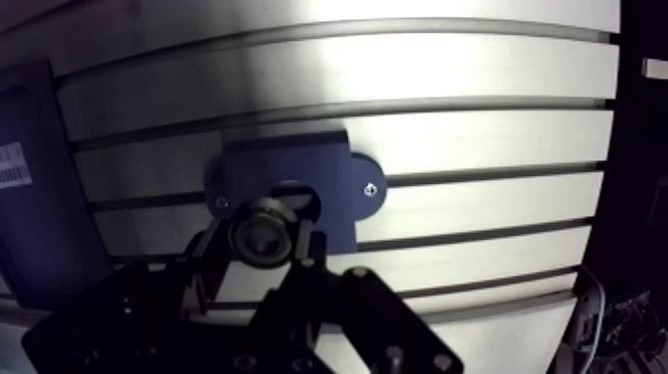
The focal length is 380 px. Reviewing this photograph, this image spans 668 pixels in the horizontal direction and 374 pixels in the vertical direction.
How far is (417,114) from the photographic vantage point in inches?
8.99

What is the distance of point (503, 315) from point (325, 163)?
0.691 feet

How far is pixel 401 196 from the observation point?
254 mm

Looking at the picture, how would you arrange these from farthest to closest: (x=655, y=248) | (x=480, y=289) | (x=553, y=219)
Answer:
1. (x=655, y=248)
2. (x=480, y=289)
3. (x=553, y=219)

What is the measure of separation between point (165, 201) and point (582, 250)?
0.343 meters

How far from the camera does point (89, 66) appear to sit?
0.208 meters

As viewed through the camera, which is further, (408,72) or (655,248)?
(655,248)

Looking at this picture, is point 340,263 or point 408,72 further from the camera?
point 340,263

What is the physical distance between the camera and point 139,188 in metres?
0.249

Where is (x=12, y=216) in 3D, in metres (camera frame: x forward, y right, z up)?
(0.251, -0.282, -0.017)

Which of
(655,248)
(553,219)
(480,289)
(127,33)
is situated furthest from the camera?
(655,248)

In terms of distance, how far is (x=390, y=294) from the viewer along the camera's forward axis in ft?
0.379

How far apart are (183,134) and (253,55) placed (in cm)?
7.0

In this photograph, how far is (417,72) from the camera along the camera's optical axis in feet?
0.709

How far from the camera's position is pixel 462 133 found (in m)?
0.234

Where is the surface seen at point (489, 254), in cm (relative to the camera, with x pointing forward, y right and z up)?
(27.7, 12.4, -4.4)

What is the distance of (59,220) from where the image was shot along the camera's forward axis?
9.97 inches

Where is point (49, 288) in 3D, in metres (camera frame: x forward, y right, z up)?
(0.283, -0.268, -0.087)

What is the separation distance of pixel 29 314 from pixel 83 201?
0.208 metres

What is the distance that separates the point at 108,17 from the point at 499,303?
37.3cm

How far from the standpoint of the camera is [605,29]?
0.642 ft

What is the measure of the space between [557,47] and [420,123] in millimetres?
111
